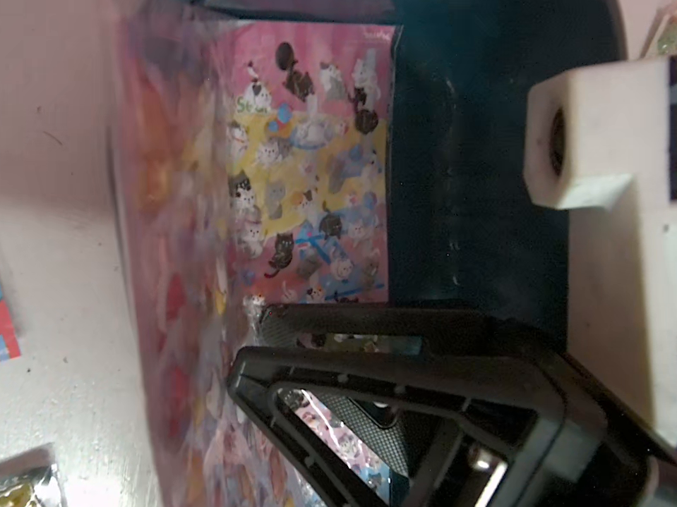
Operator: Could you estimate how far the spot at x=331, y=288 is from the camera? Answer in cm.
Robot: 19.4 cm.
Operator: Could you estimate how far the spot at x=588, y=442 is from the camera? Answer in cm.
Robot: 11.9 cm.
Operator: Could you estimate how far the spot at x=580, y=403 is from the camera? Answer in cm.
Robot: 12.3 cm.
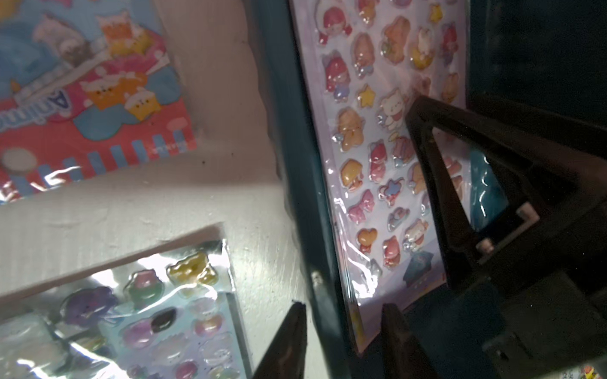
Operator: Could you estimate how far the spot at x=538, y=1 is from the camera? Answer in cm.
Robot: 12.4 cm.
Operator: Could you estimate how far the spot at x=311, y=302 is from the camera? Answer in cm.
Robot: 15.0 cm.
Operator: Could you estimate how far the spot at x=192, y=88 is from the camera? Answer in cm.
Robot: 10.6 cm.
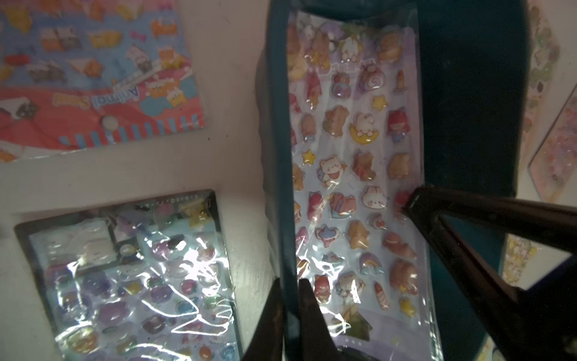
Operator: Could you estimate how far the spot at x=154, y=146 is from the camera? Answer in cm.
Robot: 11.8 cm.
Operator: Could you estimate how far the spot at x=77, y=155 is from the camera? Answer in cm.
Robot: 10.6 cm.
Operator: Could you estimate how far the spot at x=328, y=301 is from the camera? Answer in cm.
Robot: 14.5 cm.
